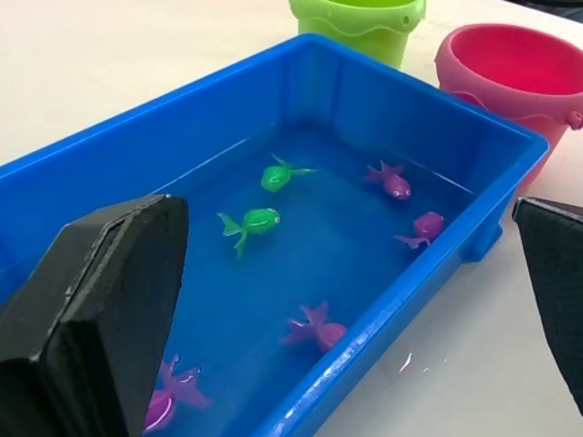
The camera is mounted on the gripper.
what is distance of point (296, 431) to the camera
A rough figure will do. Approx. 0.17 m
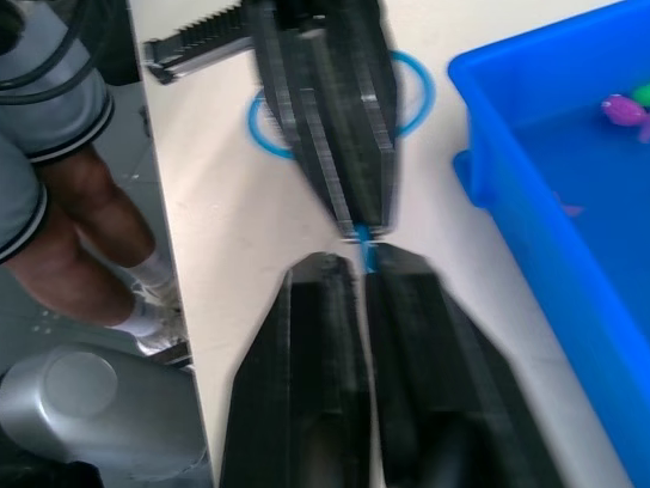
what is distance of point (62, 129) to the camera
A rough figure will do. Approx. 0.63 m
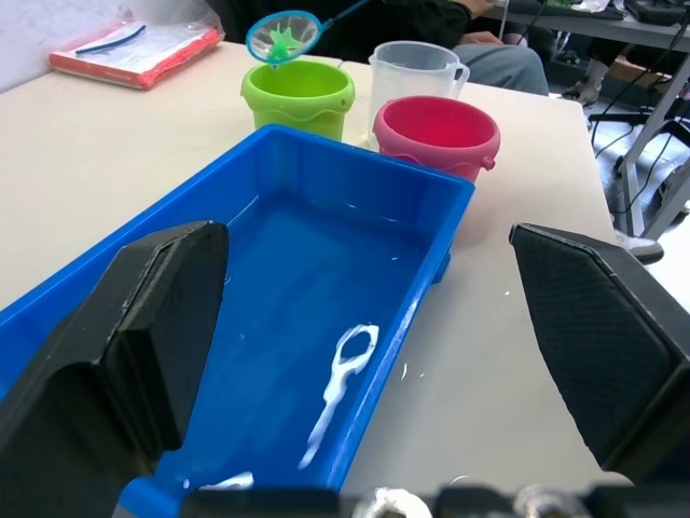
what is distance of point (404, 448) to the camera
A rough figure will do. Approx. 0.24 m
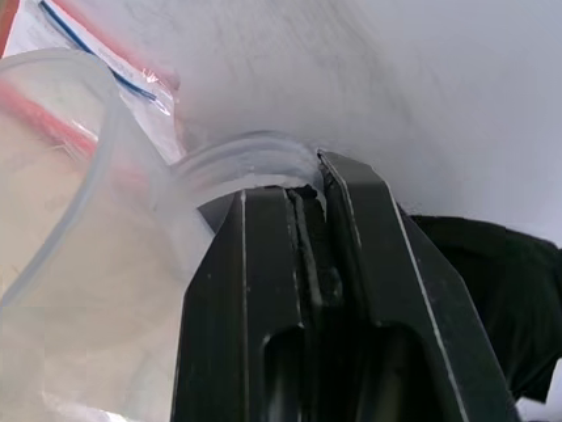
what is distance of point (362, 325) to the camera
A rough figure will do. Approx. 0.06 m
